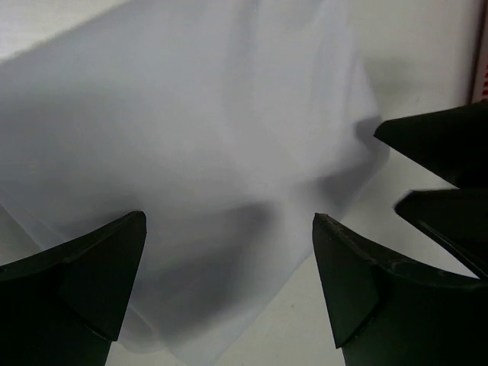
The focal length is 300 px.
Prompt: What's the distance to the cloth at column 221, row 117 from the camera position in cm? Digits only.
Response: 20.0

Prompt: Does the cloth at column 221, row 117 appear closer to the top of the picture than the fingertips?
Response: yes

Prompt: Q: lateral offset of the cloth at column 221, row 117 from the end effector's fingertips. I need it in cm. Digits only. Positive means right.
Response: -0.6

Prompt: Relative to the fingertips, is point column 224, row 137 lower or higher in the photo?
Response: higher

